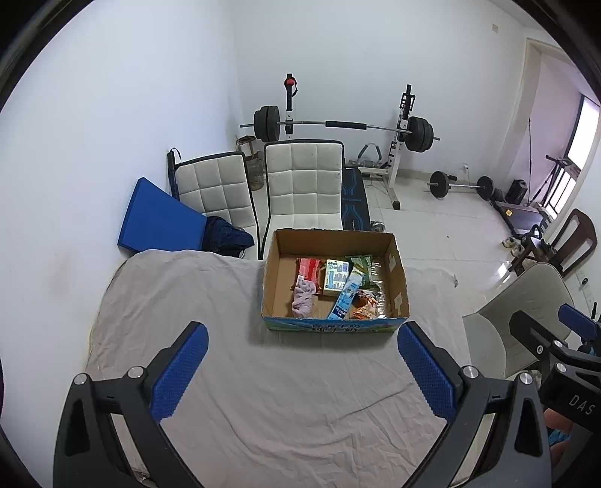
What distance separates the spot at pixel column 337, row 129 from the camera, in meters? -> 1.87 meters
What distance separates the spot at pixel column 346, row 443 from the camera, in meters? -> 0.37 meters
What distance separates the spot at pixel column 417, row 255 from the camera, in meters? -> 1.59 meters
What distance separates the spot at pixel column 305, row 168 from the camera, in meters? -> 1.09 meters
